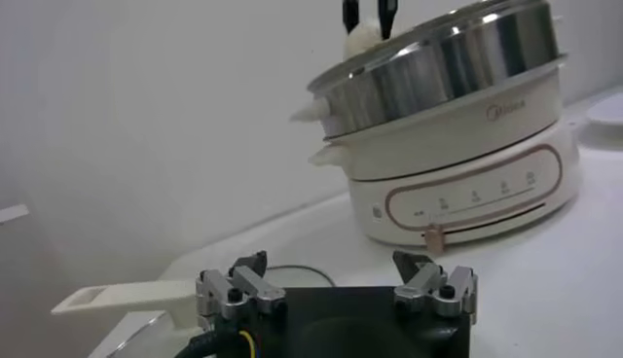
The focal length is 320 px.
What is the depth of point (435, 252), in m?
0.330
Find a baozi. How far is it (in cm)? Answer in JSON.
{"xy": [361, 40], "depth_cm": 38.9}
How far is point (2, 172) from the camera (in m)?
0.683
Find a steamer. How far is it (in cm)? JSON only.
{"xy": [443, 72], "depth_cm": 28.2}
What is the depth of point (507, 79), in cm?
27.7
